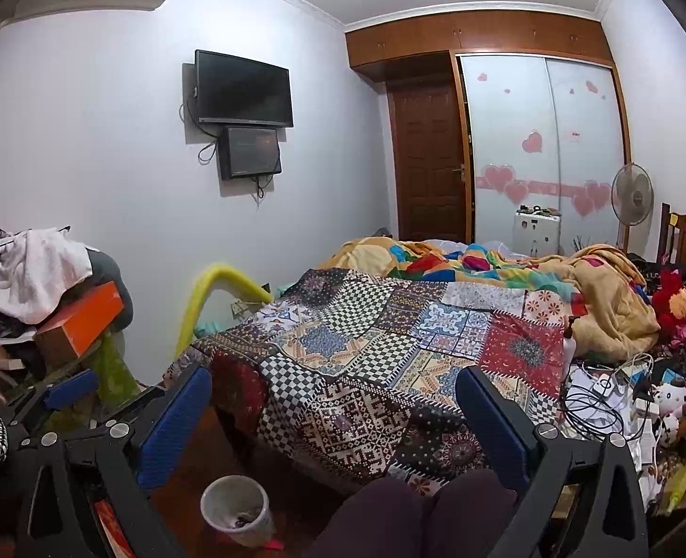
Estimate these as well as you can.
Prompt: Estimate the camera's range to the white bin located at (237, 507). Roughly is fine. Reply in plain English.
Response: The distance from the camera to the white bin located at (237, 507) is 2 feet.

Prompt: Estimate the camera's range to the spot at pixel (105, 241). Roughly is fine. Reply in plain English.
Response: The distance from the camera to the spot at pixel (105, 241) is 3 feet.

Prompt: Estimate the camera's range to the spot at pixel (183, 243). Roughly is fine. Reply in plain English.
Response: The distance from the camera to the spot at pixel (183, 243) is 4 feet.

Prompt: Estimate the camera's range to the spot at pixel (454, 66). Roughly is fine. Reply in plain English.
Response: The distance from the camera to the spot at pixel (454, 66) is 6 feet.

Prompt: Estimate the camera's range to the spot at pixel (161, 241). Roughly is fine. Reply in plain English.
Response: The distance from the camera to the spot at pixel (161, 241) is 4 feet.

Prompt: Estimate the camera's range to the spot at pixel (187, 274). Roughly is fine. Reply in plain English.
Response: The distance from the camera to the spot at pixel (187, 274) is 4 feet.

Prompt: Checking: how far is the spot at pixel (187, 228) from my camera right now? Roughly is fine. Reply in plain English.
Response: Relative to the camera, the spot at pixel (187, 228) sits at a depth of 4 feet.

